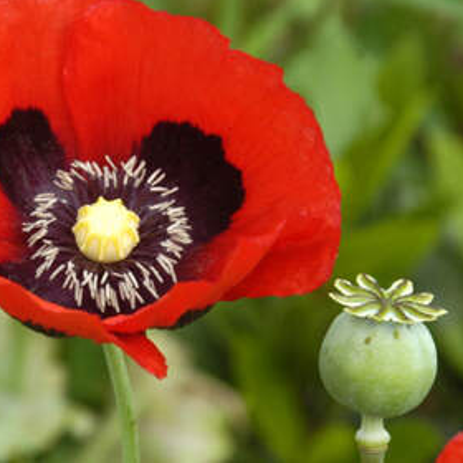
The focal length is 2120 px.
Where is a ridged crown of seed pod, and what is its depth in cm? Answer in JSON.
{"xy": [386, 301], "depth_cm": 43.0}
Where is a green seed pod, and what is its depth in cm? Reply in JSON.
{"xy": [379, 348], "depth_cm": 43.0}
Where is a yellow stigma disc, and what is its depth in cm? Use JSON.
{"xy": [106, 230], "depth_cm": 50.4}
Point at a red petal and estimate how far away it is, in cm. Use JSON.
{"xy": [220, 103], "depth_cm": 50.3}
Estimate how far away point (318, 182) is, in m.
0.472
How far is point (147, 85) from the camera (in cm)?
50.8
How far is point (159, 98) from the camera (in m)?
0.510
